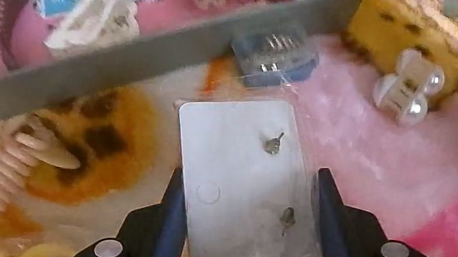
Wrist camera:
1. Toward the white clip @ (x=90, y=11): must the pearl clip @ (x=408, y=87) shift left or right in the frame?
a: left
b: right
a
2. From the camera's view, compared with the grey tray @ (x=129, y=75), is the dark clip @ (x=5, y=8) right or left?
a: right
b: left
b
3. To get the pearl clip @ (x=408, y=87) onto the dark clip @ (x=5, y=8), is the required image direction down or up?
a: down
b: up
b
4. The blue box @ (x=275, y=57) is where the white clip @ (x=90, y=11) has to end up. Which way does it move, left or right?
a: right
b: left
a
